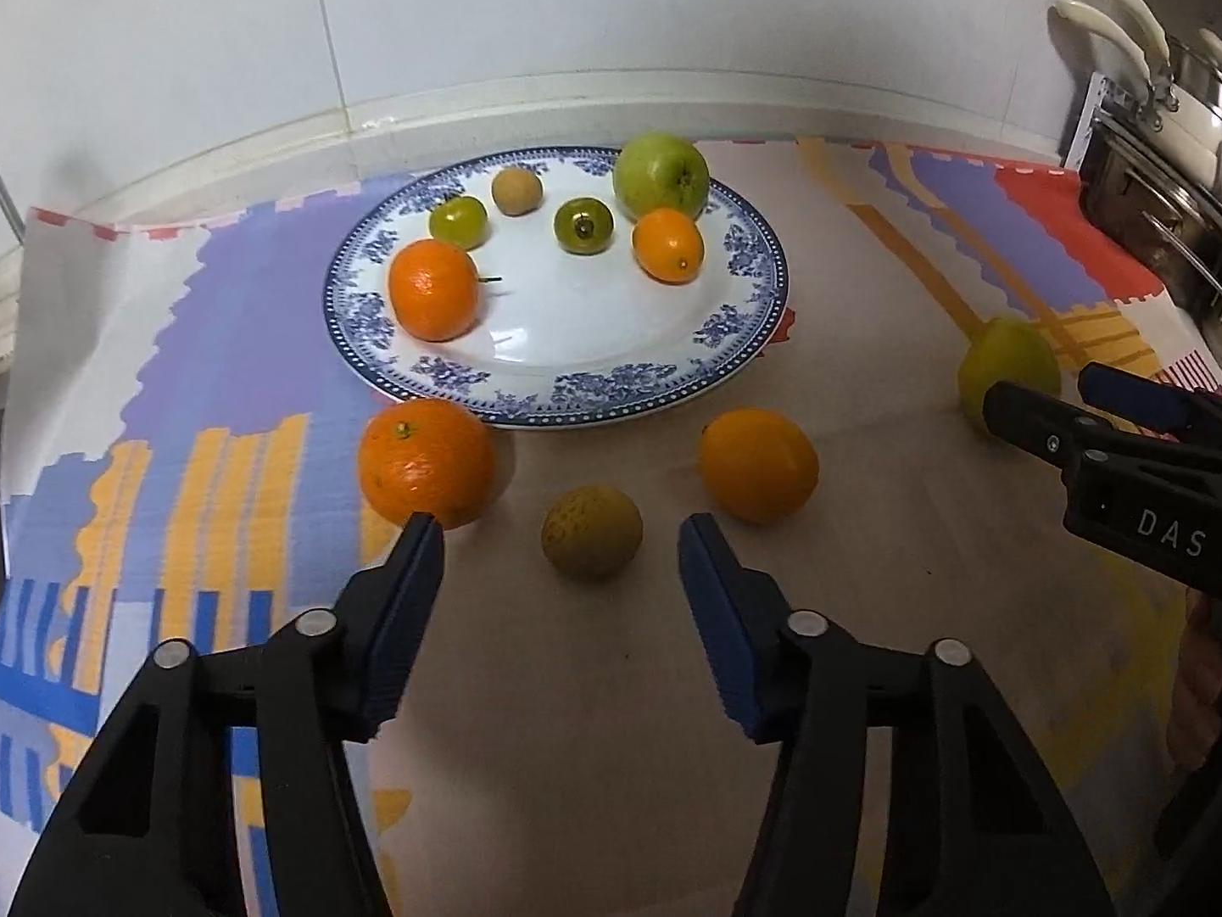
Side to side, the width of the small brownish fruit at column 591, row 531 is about 28 millimetres.
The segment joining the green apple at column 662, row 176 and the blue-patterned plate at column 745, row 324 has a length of 87 millimetres.
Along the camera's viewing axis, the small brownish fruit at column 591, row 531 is 133 millimetres out.
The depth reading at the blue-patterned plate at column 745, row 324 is 196 millimetres.
